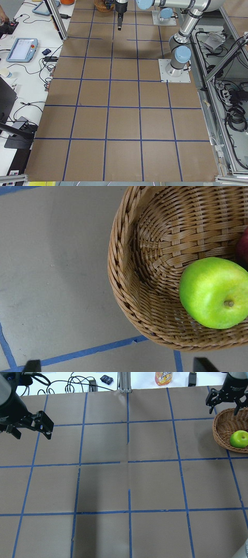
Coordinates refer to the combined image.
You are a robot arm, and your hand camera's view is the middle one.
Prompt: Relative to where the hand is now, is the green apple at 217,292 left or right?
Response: right

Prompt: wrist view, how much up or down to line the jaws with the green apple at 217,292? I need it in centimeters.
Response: up: 2.5 centimeters

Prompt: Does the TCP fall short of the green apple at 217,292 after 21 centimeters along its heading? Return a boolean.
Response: false

